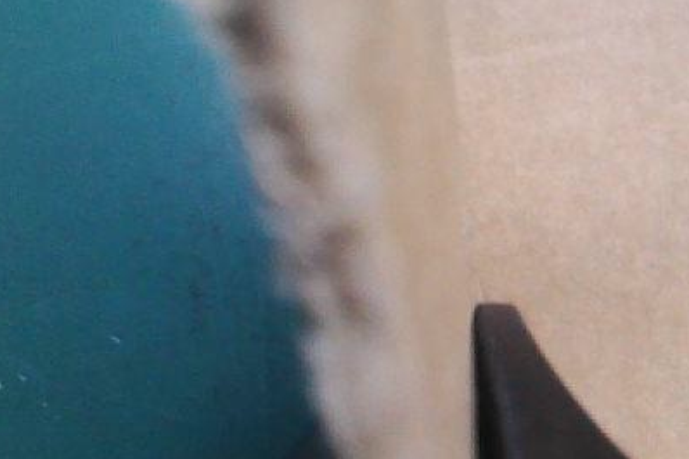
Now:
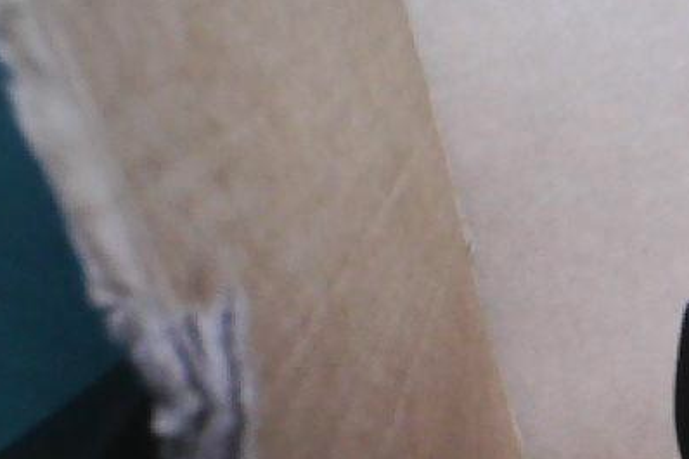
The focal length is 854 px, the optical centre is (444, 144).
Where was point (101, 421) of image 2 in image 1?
on the gripper
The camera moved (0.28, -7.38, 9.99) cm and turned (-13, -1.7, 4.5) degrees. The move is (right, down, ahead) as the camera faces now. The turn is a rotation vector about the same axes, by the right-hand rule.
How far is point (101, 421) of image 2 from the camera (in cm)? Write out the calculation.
In image 1: it moves with the camera, so can't triangulate
Depth by eye ≈ 8.7 cm
